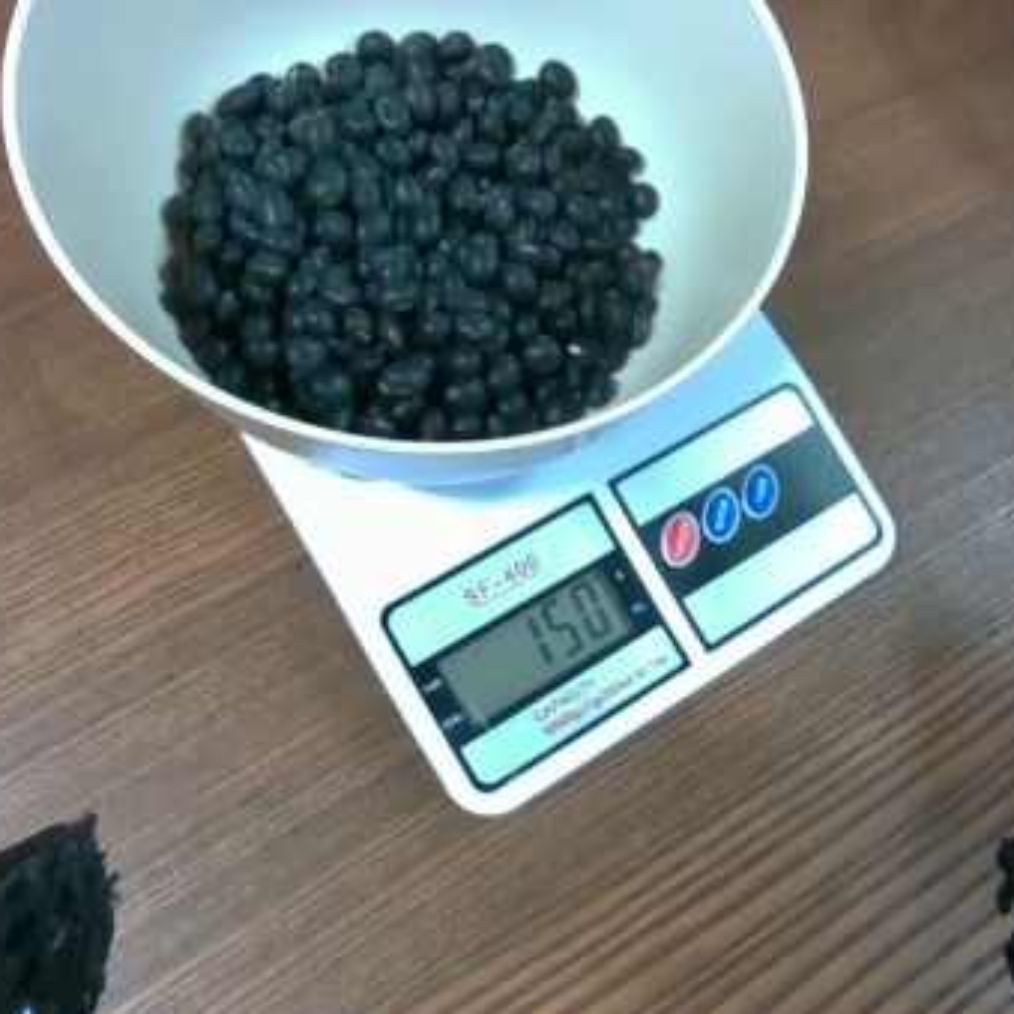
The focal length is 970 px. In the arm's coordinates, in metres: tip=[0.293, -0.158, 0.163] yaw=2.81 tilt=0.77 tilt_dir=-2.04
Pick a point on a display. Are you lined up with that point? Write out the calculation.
Display: at (533, 635)
Going straight down, the gripper lands at: (492, 858)
Gap right in the picture ≈ 0.009 m
Gap up in the picture ≈ 0.057 m
Picture right, in the arm's axes = (cos(yaw), sin(yaw)) = (cos(2.81), sin(2.81)) = (-0.946, 0.326)
Picture up, in the arm's axes = (-sin(yaw), cos(yaw)) = (-0.326, -0.946)
Move = gap right · picture right + gap up · picture up = 0.009 · (-0.946, 0.326) + 0.057 · (-0.326, -0.946) = (-0.027, -0.051) m
New position = tip + move = (0.293, -0.158) + (-0.027, -0.051) = (0.266, -0.209) m
Length of the move = √((-0.027)² + (-0.051)²) = 0.058 m
Lined up (within 0.02 m)? 0.058 ≥ 0.02, so no
